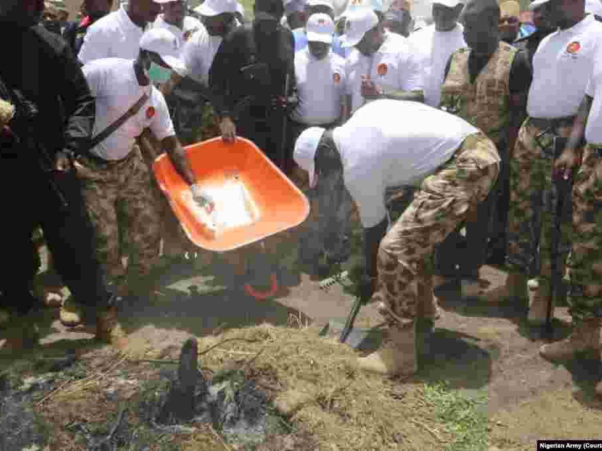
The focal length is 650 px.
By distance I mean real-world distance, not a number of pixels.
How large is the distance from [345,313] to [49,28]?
169 inches

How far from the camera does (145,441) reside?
3.20 meters

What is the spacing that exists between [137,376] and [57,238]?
3.61 ft

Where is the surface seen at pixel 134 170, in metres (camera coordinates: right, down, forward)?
(-1.28, -0.43, 4.99)

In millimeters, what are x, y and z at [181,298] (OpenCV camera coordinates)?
(-1006, 611, 5483)

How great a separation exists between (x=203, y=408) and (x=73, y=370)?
0.95m

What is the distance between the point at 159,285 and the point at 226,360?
1.97 meters

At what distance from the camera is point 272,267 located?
5745mm

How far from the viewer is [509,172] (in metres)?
5.49

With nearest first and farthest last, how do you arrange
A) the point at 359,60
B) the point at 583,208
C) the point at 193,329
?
the point at 583,208, the point at 193,329, the point at 359,60

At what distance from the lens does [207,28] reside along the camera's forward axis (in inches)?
238

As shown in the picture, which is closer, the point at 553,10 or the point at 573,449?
the point at 573,449

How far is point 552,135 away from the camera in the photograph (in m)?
4.58

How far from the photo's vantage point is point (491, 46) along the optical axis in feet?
16.7

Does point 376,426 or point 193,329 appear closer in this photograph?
point 376,426

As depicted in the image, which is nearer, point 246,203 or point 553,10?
point 553,10

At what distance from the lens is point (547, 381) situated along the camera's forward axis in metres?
4.08

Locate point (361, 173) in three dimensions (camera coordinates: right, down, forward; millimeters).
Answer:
(363, -311, 3895)

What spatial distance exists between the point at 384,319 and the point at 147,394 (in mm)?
1730

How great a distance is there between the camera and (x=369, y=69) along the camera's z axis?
5.76 meters

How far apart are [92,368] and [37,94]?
170 cm

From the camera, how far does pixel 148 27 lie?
5665mm

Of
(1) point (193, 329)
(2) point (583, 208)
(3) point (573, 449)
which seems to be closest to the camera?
(3) point (573, 449)
